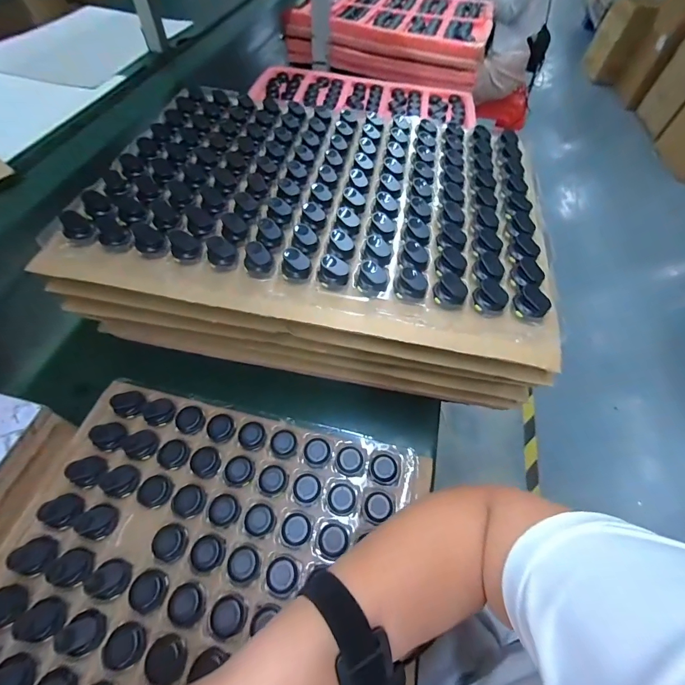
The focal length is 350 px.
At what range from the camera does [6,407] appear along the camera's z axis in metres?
0.32

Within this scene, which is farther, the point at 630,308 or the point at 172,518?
the point at 630,308

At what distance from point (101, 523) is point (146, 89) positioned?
3.228ft

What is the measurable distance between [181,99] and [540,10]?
56.30 inches

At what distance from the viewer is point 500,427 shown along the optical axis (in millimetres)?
1111

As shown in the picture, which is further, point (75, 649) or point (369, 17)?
point (369, 17)

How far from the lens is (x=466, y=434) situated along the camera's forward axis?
1.12 meters

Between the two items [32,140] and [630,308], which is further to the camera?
[630,308]

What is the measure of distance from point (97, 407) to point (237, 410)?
149mm

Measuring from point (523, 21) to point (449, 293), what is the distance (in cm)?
151.8

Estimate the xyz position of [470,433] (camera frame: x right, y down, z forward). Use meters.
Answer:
(0.415, 0.294, 1.122)

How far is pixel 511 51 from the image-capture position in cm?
131.1

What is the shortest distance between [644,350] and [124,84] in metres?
2.29

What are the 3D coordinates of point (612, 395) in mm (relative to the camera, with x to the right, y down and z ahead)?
(1371, 268, 1753)

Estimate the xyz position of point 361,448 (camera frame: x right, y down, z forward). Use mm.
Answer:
(21, 115, 373)

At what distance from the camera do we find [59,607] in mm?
289

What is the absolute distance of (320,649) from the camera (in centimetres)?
19.2

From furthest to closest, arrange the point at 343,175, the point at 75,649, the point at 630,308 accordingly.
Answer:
the point at 630,308
the point at 343,175
the point at 75,649

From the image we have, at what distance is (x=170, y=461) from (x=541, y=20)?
5.864 ft

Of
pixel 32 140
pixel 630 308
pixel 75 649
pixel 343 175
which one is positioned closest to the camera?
pixel 75 649

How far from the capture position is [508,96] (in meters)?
1.46

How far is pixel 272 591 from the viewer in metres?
0.30

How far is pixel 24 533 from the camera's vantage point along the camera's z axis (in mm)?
334
